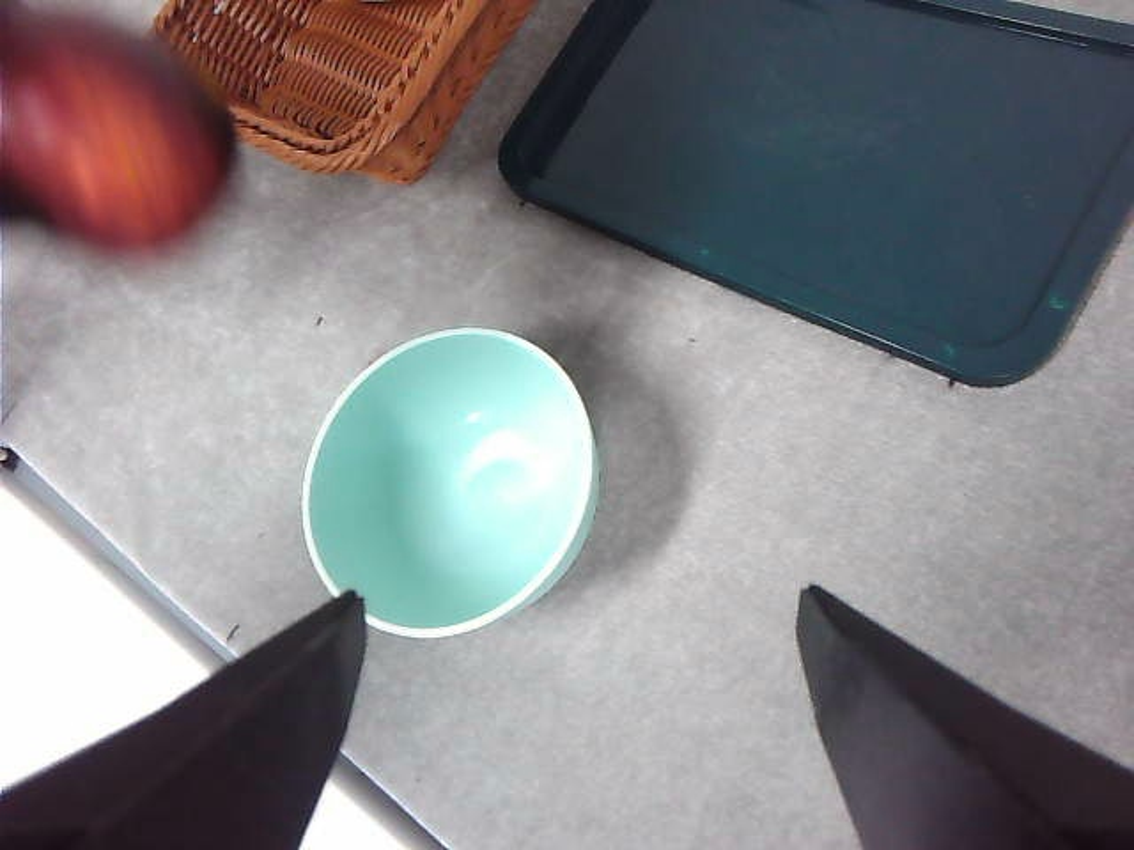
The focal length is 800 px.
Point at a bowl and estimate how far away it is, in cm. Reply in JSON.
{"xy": [452, 480], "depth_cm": 34.0}
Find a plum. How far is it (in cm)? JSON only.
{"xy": [98, 133], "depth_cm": 16.6}
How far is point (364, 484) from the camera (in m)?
0.311
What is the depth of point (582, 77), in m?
0.406
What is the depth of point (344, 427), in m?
0.298
